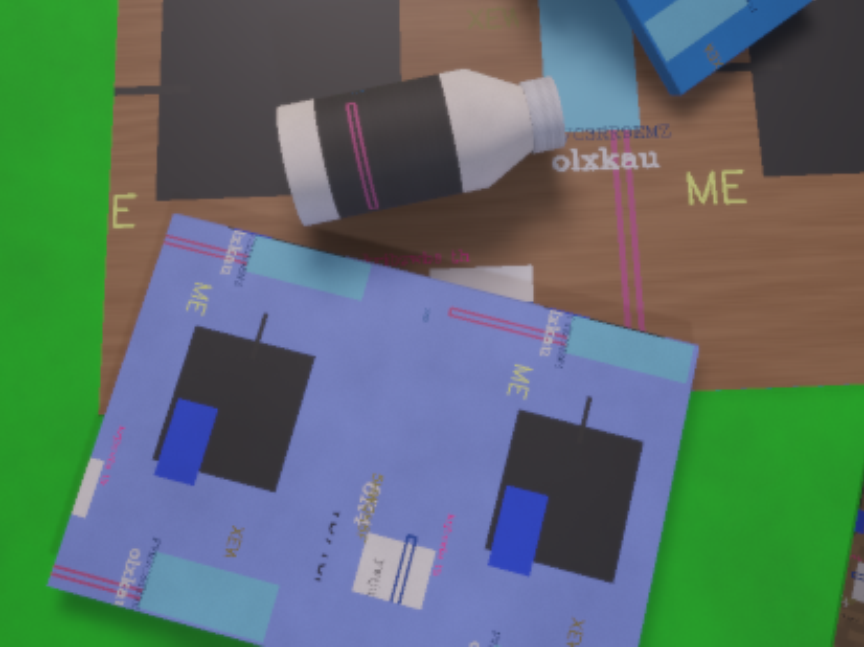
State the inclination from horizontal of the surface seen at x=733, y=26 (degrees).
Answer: 26°
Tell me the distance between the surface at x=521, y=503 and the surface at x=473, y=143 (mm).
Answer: 143 mm
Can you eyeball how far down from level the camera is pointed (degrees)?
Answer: 80°
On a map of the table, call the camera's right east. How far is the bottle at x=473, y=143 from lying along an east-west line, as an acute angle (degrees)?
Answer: 12°
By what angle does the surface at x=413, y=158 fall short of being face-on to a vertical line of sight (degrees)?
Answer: 35°
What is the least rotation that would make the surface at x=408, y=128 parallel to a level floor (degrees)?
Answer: 8°
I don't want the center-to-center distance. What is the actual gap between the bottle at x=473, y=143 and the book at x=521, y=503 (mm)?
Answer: 9 mm
